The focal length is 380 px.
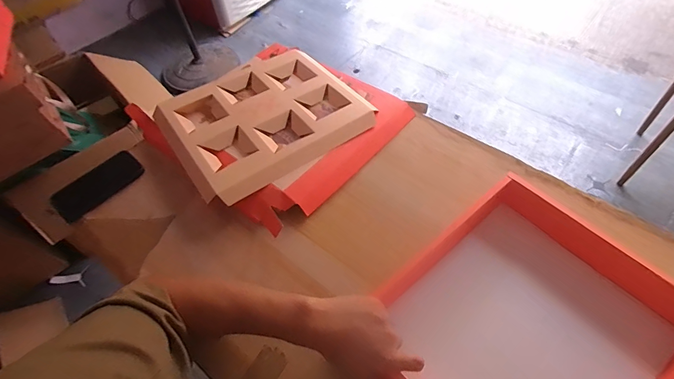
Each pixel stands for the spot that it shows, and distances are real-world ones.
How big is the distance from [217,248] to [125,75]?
4.194 feet

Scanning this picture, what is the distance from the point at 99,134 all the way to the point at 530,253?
1.420 metres

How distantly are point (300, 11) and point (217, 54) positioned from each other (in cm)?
69.3

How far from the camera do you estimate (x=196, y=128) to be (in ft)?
2.538

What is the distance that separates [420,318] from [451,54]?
1848 mm

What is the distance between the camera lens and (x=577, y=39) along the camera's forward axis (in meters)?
2.226

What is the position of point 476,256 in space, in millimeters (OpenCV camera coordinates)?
(258, 124, 704)

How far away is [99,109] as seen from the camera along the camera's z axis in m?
1.537

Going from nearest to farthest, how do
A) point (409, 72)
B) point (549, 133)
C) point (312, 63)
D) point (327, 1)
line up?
point (312, 63) < point (549, 133) < point (409, 72) < point (327, 1)

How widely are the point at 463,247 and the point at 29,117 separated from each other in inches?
44.16

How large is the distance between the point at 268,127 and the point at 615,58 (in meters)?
2.308

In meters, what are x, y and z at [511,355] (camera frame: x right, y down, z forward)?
(0.294, 0.279, 0.643)

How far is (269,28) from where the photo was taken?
7.922 feet

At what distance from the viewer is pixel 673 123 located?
1294 mm

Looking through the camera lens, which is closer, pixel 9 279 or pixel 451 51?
pixel 9 279

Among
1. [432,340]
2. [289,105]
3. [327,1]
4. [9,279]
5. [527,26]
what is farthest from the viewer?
[327,1]

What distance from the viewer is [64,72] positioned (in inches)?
56.15

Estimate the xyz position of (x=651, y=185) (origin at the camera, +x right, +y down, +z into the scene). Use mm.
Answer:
(1323, -16, 1604)

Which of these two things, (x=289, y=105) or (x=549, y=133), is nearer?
(x=289, y=105)

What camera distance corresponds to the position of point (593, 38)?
2.157 meters

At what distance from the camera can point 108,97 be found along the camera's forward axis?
1.544 m

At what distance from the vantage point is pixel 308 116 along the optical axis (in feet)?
2.507
